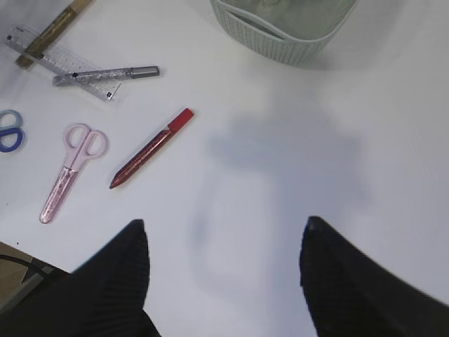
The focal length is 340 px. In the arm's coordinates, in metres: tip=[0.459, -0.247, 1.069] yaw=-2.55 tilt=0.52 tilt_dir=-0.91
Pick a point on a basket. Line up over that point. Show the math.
Basket: at (281, 35)
Going straight down, the gripper lands at: (227, 198)
Offset right in the image ≈ 0.054 m
Offset up in the image ≈ 0.160 m
Image right, in the arm's axes = (cos(yaw), sin(yaw)) = (cos(-2.55), sin(-2.55)) = (-0.830, -0.558)
Image up, in the arm's axes = (-sin(yaw), cos(yaw)) = (0.558, -0.830)
Move = offset right × image right + offset up × image up = 0.054 × (-0.830, -0.558) + 0.160 × (0.558, -0.830) = (0.044, -0.163) m
Target = tip + move = (0.459, -0.247) + (0.044, -0.163) = (0.503, -0.410) m
Distance to move = √(0.044² + (-0.163)²) = 0.169 m
Lined up before the move (within 0.02 m)? 0.169 ≥ 0.02, so no
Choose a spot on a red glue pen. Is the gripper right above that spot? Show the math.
Red glue pen: at (151, 149)
Going straight down, the gripper lands at: (227, 198)
Offset right in the image ≈ -0.089 m
Offset up in the image ≈ 0.058 m
Image right, in the arm's axes = (cos(yaw), sin(yaw)) = (cos(-2.55), sin(-2.55)) = (-0.830, -0.558)
Image up, in the arm's axes = (-sin(yaw), cos(yaw)) = (0.558, -0.830)
Move = offset right × image right + offset up × image up = -0.089 × (-0.830, -0.558) + 0.058 × (0.558, -0.830) = (0.106, 0.002) m
Target = tip + move = (0.459, -0.247) + (0.106, 0.002) = (0.565, -0.245) m
Distance to move = √(0.106² + 0.002²) = 0.106 m
Lined up (within 0.02 m)? 0.106 ≥ 0.02, so no
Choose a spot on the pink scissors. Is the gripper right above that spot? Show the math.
Pink scissors: at (69, 169)
Going straight down, the gripper lands at: (227, 198)
Offset right in the image ≈ -0.188 m
Offset up in the image ≈ 0.036 m
Image right, in the arm's axes = (cos(yaw), sin(yaw)) = (cos(-2.55), sin(-2.55)) = (-0.830, -0.558)
Image up, in the arm's axes = (-sin(yaw), cos(yaw)) = (0.558, -0.830)
Move = offset right × image right + offset up × image up = -0.188 × (-0.830, -0.558) + 0.036 × (0.558, -0.830) = (0.176, 0.075) m
Target = tip + move = (0.459, -0.247) + (0.176, 0.075) = (0.635, -0.172) m
Distance to move = √(0.176² + 0.075²) = 0.191 m
Lined up (within 0.02 m)? 0.191 ≥ 0.02, so no
